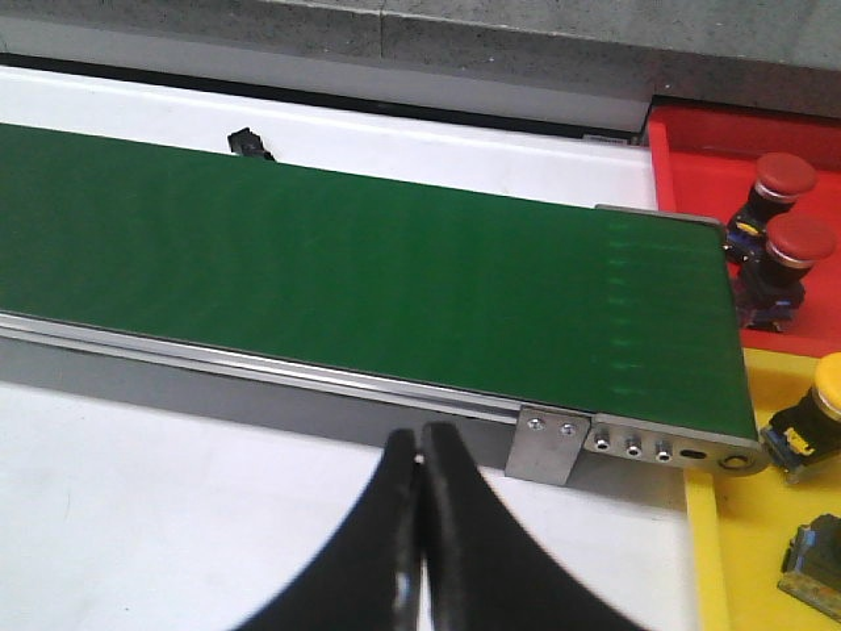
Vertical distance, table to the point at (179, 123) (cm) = 0.0
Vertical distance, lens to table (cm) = 32.8
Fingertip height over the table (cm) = 22.0
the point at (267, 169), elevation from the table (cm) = 7.3
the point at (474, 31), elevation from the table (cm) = 9.1
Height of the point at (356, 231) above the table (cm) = 7.2
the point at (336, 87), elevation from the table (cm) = 2.0
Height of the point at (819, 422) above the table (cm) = 5.2
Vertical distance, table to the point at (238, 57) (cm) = 3.7
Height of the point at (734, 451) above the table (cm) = 6.5
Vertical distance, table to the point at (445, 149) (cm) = 0.0
